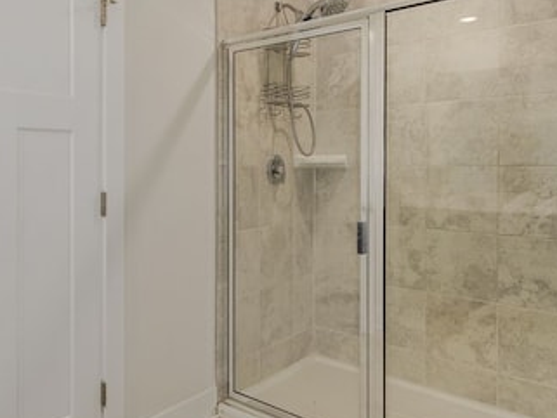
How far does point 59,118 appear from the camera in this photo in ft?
5.70

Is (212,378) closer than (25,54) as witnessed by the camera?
No

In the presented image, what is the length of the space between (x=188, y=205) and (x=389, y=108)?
947 millimetres

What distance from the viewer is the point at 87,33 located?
5.89 feet

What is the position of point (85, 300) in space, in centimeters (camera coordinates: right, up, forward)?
(-70, -33, 188)

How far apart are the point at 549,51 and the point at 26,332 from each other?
2279 mm

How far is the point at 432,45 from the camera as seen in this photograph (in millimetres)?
2388

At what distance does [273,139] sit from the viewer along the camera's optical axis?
2627 millimetres

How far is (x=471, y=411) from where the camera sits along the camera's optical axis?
2.66 meters

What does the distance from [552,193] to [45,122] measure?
2.08 meters

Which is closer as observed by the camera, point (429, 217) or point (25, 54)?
point (25, 54)

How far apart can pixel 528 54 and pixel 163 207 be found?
167 cm

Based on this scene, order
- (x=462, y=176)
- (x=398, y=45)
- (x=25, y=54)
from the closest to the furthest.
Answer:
1. (x=25, y=54)
2. (x=398, y=45)
3. (x=462, y=176)

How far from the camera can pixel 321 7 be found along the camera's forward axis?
2778 millimetres

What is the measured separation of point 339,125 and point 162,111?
2.63 feet

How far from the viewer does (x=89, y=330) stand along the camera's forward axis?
190 centimetres

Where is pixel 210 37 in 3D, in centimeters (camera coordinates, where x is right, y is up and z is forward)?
(-31, 79, 235)

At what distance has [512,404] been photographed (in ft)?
8.56

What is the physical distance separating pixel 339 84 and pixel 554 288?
1.28 m

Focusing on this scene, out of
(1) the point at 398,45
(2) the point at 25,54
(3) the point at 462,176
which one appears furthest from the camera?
(3) the point at 462,176

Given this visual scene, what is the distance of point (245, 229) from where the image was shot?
2581 millimetres

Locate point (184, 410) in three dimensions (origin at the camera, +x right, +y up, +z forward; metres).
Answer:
(-0.42, -0.87, 2.34)
